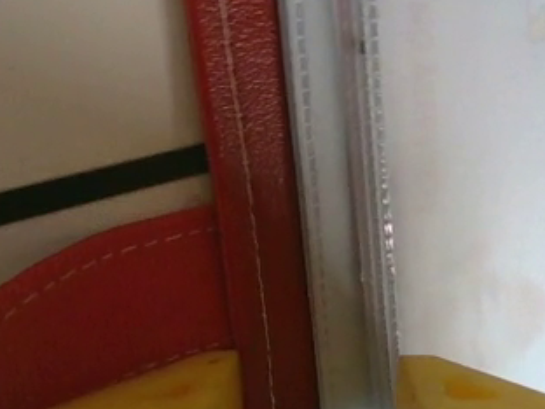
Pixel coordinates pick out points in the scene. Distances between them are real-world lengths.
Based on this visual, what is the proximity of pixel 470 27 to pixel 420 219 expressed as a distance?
0.026 m

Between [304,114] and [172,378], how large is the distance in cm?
3.5

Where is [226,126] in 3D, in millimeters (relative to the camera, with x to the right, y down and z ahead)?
(-5, -9, 83)

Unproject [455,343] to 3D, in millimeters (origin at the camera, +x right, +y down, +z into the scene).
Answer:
(27, 20, 102)

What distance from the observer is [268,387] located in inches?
3.79

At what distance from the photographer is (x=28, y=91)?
7.6 cm

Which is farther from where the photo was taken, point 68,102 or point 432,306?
point 432,306

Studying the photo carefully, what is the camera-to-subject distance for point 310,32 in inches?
3.18

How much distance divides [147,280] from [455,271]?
42 millimetres

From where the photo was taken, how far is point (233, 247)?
0.288 ft

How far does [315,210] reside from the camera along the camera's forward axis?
0.088 metres

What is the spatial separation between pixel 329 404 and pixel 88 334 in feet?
0.117

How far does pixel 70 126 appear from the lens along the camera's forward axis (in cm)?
7.9

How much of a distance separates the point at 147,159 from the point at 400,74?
0.033 m

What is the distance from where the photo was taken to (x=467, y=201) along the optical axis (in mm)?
95

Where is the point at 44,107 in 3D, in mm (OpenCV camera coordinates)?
(-25, -11, 77)

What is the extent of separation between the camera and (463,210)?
95mm

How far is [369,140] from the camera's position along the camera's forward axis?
87 mm

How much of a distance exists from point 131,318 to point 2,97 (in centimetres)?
3.0
